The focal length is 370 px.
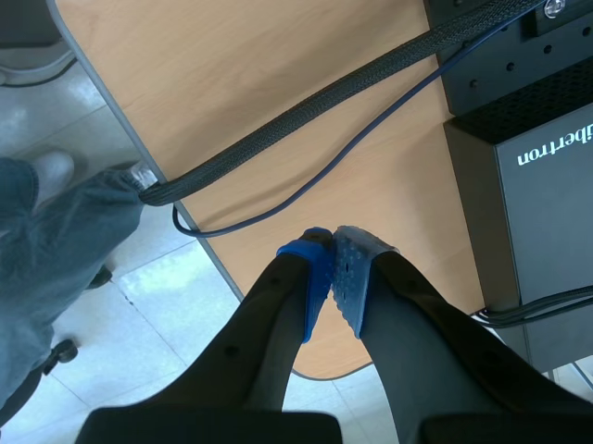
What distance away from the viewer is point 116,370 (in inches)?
52.42

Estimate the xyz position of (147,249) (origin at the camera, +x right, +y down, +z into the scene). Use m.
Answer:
(-0.467, 0.063, 1.121)

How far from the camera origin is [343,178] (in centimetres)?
31.4

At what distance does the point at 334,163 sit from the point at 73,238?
0.720 m

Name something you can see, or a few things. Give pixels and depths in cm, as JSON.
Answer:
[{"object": "black box", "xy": [536, 176], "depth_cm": 24.5}]

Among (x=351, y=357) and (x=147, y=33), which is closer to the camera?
(x=147, y=33)

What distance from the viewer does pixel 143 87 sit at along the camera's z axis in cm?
26.7

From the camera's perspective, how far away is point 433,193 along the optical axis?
1.077 feet

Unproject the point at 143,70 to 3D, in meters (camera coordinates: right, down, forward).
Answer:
(-0.113, -0.115, 0.262)

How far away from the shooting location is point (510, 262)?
283mm

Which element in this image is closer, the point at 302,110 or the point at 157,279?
the point at 302,110

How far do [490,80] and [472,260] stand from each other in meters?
0.173

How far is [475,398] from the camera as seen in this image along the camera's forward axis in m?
0.062

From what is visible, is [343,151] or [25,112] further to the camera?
[25,112]

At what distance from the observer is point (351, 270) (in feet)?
0.381

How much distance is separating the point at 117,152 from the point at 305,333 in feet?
3.407

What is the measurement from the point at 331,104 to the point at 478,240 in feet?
0.619

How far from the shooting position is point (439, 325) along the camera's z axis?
0.075 m
